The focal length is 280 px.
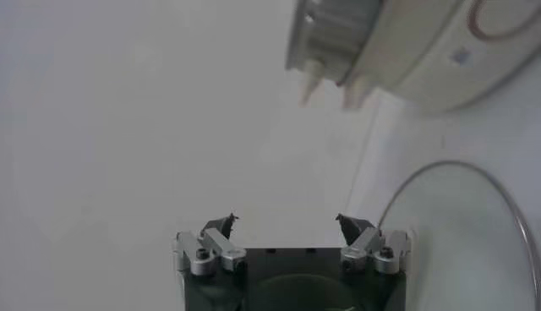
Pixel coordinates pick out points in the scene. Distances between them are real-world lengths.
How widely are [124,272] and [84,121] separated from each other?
37.7cm

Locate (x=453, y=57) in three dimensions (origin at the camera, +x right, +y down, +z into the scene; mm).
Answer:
(161, -88, 244)

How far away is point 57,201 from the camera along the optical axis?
65.9cm

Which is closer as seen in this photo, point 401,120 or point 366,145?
point 401,120

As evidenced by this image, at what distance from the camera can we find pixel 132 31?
0.638 m

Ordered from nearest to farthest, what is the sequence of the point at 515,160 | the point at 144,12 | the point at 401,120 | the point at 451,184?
the point at 515,160 → the point at 451,184 → the point at 401,120 → the point at 144,12

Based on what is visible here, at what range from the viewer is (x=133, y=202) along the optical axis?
66.4cm

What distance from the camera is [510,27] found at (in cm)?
20.9

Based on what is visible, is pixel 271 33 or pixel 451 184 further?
pixel 271 33

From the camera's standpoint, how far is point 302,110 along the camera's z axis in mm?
656

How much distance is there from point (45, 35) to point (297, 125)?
24.14 inches

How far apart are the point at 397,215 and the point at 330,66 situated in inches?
9.61

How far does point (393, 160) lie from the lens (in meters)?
0.493

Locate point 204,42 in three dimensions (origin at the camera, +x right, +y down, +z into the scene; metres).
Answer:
(-0.157, -0.264, 0.642)

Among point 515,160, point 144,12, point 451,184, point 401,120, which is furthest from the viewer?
point 144,12

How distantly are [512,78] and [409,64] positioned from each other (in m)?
0.094

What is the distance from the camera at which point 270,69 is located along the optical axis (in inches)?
25.52

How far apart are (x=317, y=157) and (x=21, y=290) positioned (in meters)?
0.789

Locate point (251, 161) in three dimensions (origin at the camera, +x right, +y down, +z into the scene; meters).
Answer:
(-0.049, 0.012, 0.663)

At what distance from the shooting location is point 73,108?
0.644m

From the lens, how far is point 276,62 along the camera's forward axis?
2.123ft

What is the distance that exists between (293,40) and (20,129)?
70.9 centimetres
